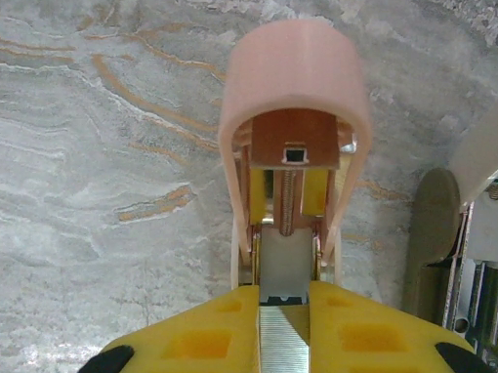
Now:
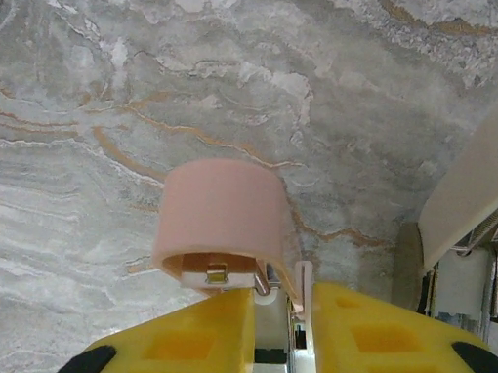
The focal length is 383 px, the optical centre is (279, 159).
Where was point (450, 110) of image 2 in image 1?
[472, 67]
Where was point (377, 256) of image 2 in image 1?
[394, 210]
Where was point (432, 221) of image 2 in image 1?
[475, 153]
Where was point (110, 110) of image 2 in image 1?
[114, 38]
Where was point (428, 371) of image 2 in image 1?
on the gripper
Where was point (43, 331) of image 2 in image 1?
[8, 287]
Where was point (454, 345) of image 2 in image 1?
on the gripper
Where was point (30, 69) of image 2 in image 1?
out of view
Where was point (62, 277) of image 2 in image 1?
[39, 224]
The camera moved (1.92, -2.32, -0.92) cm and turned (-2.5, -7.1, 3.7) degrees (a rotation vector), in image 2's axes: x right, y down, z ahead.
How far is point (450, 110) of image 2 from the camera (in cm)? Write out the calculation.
Same point in image 1: (472, 67)
Lens distortion: small
Corrected for the turn = (472, 67) rotated by (2.5, 7.1, -3.7) degrees = (531, 26)
Shift in y = 26 - 110 = -84 px
Pixels from centre = 26 - 159 = -133 px
Depth = (focal length × move down - pixels from centre × move ahead) / shift = (383 × (-2.32) - (-133) × (-0.92)) / (-84) = (-888.56 - 122.36) / (-84) = -1010.92 / (-84) = 12.0 cm
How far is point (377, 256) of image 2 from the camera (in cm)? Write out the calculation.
Same point in image 1: (394, 210)
Lens distortion: small
Corrected for the turn = (394, 210) rotated by (2.5, 7.1, -3.7) degrees = (450, 186)
Shift in x = 450 - 377 = 73 px
Pixels from centre = 450 - 279 = 171 px
Depth = (focal length × move right - pixels from centre × move ahead) / shift = (383 × 1.92 - 171 × (-0.92)) / 73 = (735.36 - (-157.32)) / 73 = 892.68 / 73 = 12.2 cm
